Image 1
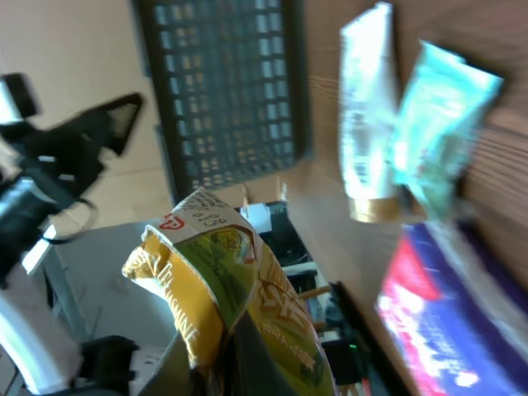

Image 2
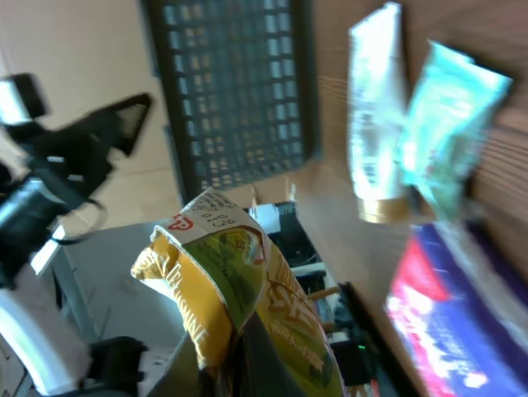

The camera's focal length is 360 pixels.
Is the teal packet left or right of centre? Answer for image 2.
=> right
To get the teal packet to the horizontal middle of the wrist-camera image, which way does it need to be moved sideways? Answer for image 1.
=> left
